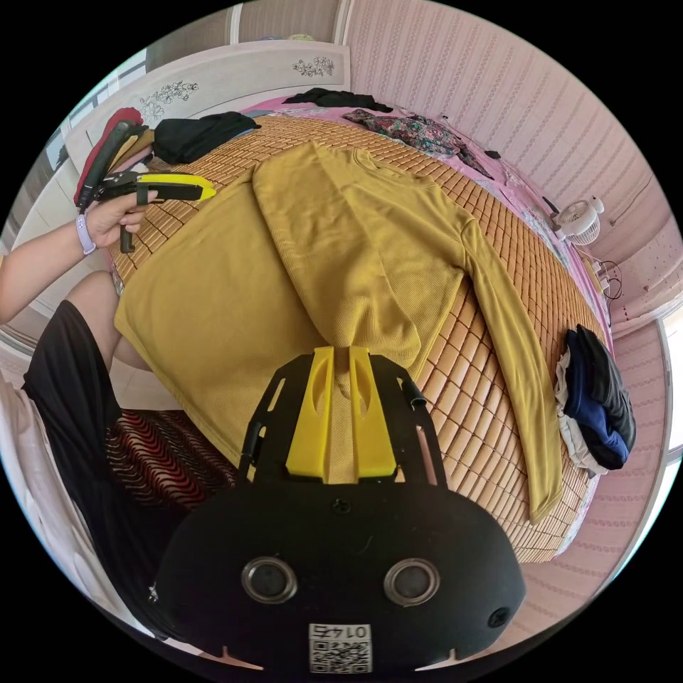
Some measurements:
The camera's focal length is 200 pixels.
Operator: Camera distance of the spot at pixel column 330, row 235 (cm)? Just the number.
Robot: 25.2
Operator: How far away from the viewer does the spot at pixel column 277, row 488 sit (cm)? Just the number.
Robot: 4.7
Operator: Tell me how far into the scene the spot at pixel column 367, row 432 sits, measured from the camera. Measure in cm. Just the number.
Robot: 6.9
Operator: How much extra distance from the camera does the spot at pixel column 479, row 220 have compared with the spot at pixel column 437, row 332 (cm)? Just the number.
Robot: 10.2
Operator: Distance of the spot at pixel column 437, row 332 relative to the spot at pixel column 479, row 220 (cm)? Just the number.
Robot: 35.6
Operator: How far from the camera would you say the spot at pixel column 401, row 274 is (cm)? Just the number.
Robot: 26.5
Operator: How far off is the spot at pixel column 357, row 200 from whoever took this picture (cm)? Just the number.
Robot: 30.4
